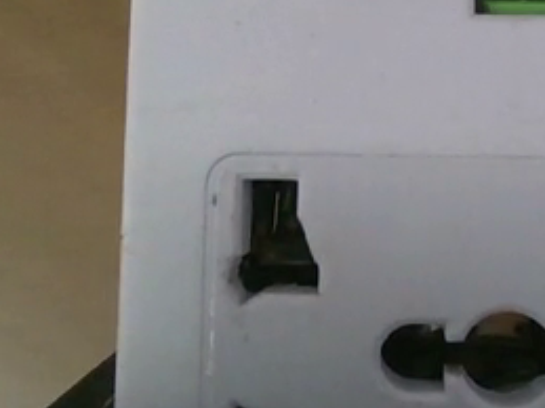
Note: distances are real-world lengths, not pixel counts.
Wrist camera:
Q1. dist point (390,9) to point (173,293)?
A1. 0.030 m.

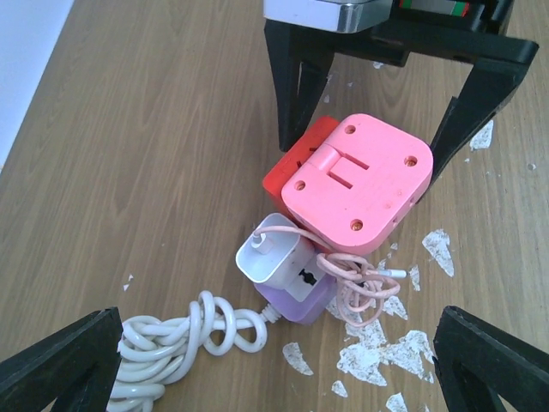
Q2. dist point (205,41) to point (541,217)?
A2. 0.385 m.

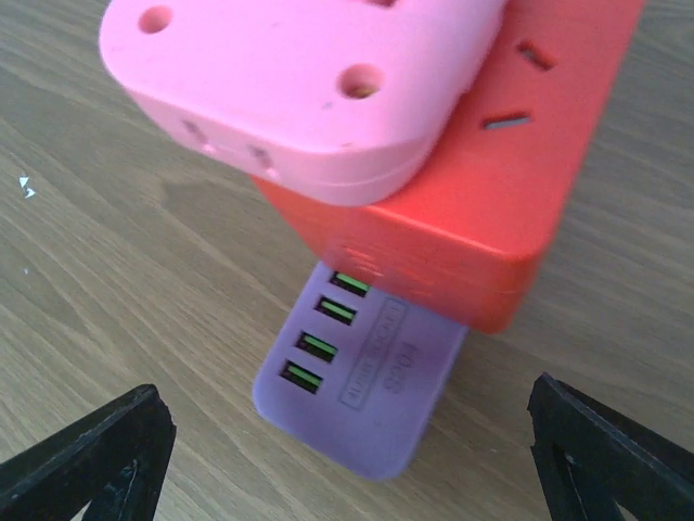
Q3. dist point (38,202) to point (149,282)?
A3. 0.083 m.

